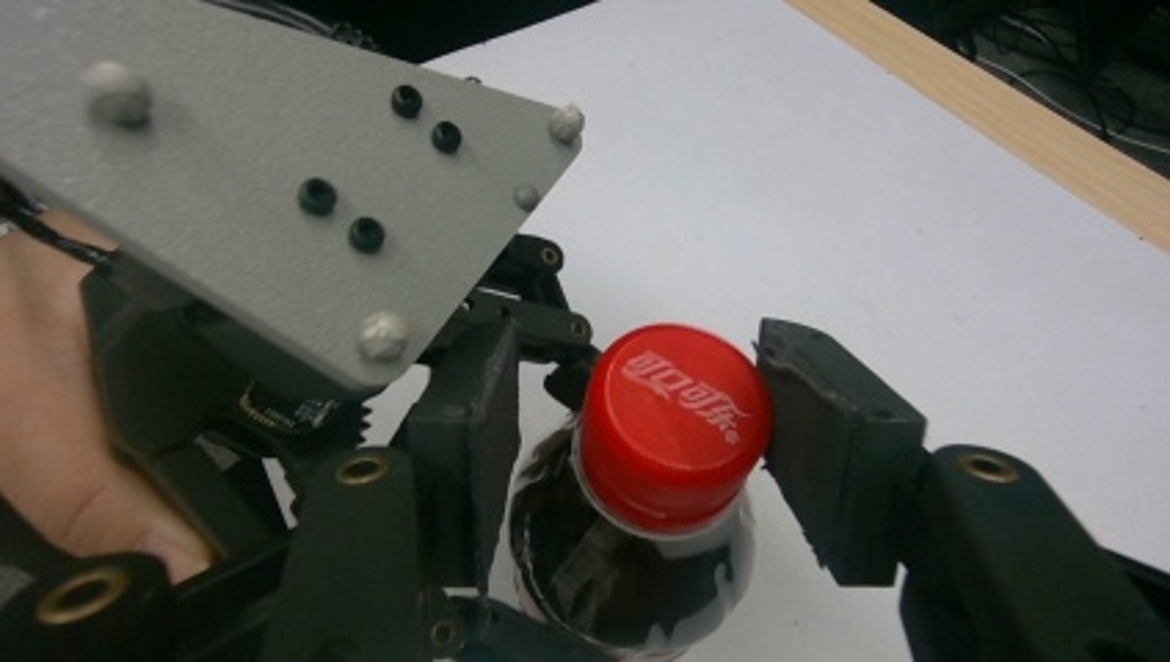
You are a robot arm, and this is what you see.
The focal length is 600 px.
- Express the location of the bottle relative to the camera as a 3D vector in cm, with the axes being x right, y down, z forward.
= (0.8, 3.1, 10.4)
